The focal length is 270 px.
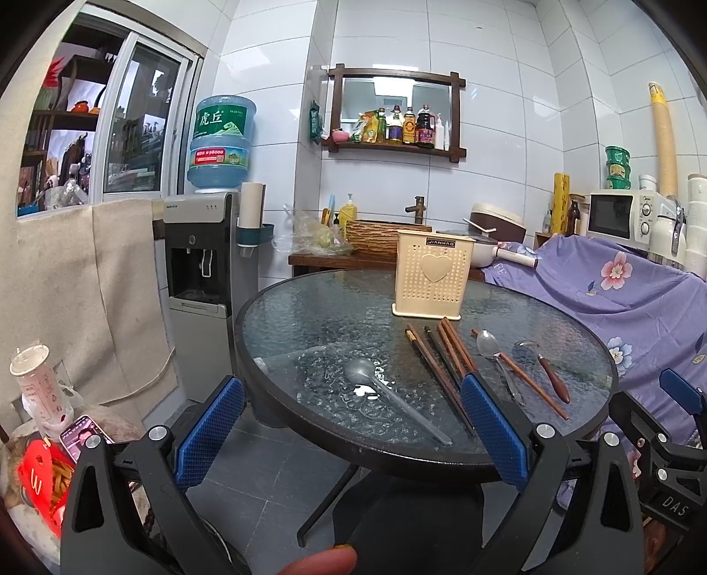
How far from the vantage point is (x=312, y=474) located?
858 millimetres

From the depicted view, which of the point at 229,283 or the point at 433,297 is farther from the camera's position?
the point at 229,283

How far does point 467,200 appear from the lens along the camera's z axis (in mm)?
1338

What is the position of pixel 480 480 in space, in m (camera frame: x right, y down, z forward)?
(0.109, 0.157, 0.175)

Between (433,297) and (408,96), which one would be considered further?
(408,96)

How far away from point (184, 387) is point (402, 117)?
1.765 metres

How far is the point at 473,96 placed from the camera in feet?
3.719

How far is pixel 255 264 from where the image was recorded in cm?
114.3

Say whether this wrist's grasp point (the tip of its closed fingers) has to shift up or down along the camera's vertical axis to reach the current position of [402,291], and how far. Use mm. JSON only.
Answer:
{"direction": "up", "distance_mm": 46}

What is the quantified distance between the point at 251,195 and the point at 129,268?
0.531 m

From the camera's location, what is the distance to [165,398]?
94.9 centimetres

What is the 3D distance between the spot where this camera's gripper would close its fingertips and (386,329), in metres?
0.317

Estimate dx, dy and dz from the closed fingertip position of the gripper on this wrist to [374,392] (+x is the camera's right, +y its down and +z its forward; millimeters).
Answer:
(24, 69, 153)

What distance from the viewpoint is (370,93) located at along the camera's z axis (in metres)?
1.226

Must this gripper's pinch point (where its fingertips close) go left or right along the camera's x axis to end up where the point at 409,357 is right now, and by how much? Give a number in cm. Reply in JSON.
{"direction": "right", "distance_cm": 7.7}

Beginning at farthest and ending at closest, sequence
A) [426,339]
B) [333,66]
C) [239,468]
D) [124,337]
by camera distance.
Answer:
[333,66], [239,468], [124,337], [426,339]

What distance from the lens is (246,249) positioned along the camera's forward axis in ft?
3.059

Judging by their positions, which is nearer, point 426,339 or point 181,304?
point 426,339

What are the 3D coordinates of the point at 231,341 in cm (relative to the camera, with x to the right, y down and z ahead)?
(-47.8, 17.2, 98.3)

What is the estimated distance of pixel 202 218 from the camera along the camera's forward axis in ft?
2.723

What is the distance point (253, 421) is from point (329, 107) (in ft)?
5.515

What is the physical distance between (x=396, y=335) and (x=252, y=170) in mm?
1009

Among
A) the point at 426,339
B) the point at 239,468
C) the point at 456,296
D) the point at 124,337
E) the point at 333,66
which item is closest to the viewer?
the point at 426,339

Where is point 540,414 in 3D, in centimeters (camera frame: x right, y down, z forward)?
(21.0, 13.1, 23.0)

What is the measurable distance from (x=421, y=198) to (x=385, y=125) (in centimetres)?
44.1

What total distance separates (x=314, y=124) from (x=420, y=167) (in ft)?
2.014

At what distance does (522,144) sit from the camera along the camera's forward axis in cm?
117.6
